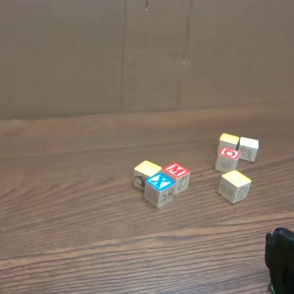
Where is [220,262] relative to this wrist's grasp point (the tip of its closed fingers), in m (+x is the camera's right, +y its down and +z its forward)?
(0.086, 0.090, 0.194)

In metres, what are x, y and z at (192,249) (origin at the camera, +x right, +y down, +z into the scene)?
(0.050, 0.115, 0.301)

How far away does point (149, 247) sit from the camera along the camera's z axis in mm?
298

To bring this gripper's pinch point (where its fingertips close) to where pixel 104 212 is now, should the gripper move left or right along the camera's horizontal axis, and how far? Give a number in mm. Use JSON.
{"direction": "left", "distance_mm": 48}

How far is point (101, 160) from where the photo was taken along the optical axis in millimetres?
445

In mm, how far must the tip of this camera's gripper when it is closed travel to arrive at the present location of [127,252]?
212

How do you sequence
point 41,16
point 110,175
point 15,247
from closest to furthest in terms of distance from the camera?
point 15,247, point 110,175, point 41,16

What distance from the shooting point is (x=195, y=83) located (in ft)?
2.164

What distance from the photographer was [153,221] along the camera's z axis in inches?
13.09

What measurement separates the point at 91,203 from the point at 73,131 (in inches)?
8.66

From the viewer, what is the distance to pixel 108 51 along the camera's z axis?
565 millimetres

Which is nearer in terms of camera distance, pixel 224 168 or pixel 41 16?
pixel 224 168

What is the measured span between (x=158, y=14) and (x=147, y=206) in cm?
41.3

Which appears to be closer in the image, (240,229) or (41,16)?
(240,229)

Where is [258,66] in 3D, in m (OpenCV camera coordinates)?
(0.280, -0.204, 0.689)

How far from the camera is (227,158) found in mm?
431

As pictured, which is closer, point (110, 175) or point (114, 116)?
point (110, 175)

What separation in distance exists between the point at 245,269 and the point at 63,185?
25.5cm

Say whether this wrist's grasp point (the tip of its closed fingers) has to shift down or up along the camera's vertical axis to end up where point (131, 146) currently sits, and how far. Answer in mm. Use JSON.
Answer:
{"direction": "up", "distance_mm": 35}

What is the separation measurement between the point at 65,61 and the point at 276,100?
1.866ft

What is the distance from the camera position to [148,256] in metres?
0.287

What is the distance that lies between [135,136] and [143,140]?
0.018 m

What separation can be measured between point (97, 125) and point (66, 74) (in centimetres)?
12.9

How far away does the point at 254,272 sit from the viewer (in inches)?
11.13

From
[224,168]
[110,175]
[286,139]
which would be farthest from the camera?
[286,139]

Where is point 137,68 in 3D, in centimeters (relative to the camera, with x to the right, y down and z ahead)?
(-2.2, -17.8, 60.0)

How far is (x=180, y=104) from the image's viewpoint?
2.210 ft
